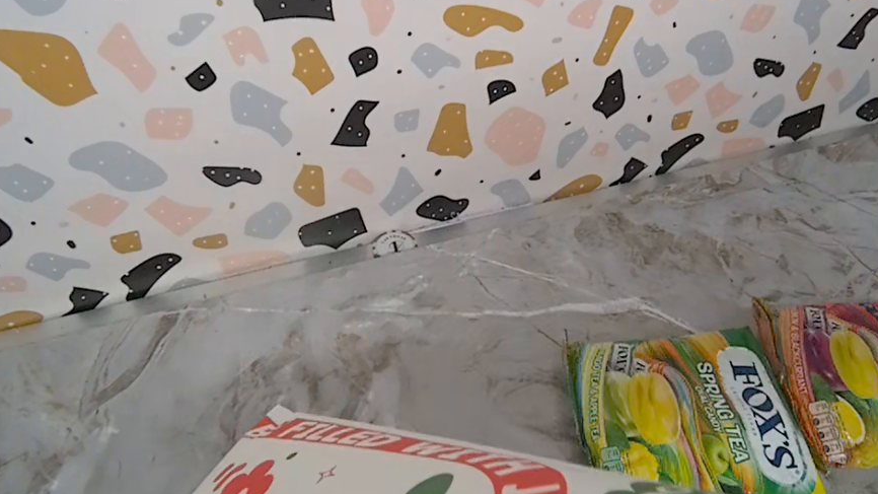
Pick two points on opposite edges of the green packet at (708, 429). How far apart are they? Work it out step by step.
Real size ≈ 14.3 cm
Edges: (584, 441), (796, 421)
Apparent size = √((796 − 584)² + (441 − 421)²) = 213 px
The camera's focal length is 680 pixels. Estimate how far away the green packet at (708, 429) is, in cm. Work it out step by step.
Distance from the camera = focal length × real size / apparent size = 680 × 14.3 / 213 = 45.7 cm
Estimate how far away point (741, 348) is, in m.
0.485
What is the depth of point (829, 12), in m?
0.632
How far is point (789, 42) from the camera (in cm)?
63.7
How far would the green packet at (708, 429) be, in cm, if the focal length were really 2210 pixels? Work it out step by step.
Distance from the camera = focal length × real size / apparent size = 2210 × 14.3 / 213 = 148.4 cm
